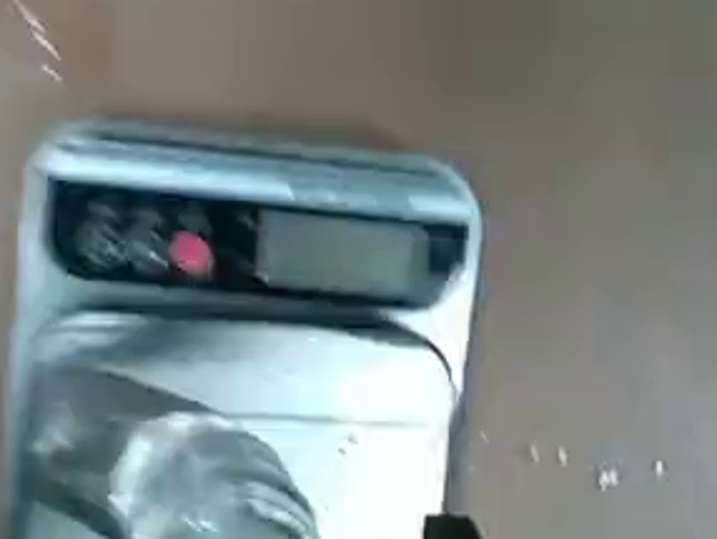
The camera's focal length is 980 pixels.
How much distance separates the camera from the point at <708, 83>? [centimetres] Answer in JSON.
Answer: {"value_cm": 37}
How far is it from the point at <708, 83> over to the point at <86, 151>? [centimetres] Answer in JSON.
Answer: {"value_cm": 22}
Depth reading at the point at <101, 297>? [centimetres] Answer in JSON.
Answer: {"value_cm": 31}
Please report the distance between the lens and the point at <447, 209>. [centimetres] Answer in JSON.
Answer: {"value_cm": 34}
